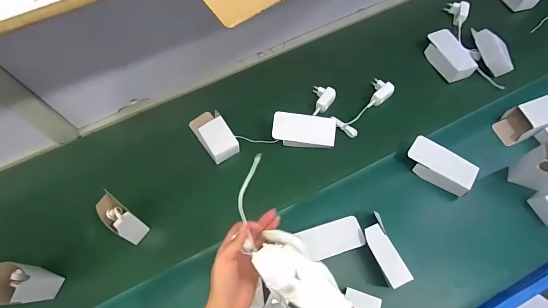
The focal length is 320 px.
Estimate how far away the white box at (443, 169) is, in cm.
70.5
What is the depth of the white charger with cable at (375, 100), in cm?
78.0
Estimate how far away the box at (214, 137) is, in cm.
76.6
